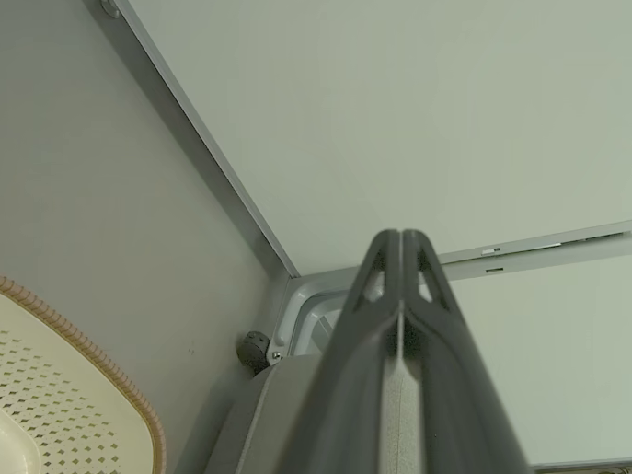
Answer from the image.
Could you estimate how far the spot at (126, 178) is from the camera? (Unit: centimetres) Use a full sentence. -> The spot at (126, 178) appears at a camera distance of 70.8 cm.
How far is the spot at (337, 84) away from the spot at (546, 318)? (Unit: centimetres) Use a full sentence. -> The real-world distance between the spot at (337, 84) and the spot at (546, 318) is approximately 68.5 cm.
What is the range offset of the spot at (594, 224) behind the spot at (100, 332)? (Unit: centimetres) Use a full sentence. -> The spot at (594, 224) is farther from the camera than the spot at (100, 332) by 13.1 cm.
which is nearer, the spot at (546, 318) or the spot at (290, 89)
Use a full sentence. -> In the comparison between the spot at (546, 318) and the spot at (290, 89), the closer to the camera is the spot at (290, 89).
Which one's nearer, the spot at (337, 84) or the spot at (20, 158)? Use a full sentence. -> Checking the spot at (337, 84) against the spot at (20, 158), the one with less depth is the spot at (20, 158).
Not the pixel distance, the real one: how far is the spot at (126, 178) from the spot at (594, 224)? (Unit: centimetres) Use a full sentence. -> Taking depth into account, the spot at (126, 178) and the spot at (594, 224) are 78.6 cm apart.
